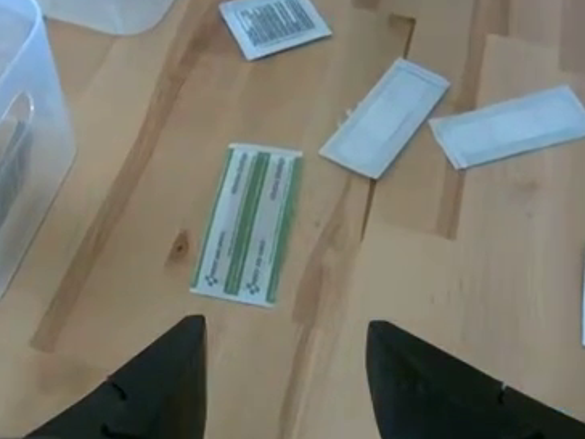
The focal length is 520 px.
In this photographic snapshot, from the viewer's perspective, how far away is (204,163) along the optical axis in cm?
27.6

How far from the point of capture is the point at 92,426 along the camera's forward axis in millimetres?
59

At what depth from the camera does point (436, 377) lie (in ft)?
0.261

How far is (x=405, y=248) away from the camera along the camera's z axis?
0.257 m

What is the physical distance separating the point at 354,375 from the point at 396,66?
0.188m

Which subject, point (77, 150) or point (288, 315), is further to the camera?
point (77, 150)

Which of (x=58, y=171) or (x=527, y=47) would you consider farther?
(x=527, y=47)

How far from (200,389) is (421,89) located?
0.861 feet

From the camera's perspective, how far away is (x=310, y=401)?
216 millimetres

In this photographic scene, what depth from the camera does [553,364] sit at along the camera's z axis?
23.2cm

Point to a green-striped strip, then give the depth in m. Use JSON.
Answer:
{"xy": [249, 221], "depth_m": 0.259}

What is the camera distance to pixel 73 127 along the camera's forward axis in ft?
0.932

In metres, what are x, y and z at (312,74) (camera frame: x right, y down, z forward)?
(0.011, -0.085, 0.314)

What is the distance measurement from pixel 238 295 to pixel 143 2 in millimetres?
213

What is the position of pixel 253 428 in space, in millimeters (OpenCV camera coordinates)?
(-16, 86, 208)

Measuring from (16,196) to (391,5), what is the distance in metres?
0.258

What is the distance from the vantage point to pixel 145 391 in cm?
7.0

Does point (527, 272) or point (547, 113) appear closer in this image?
point (527, 272)
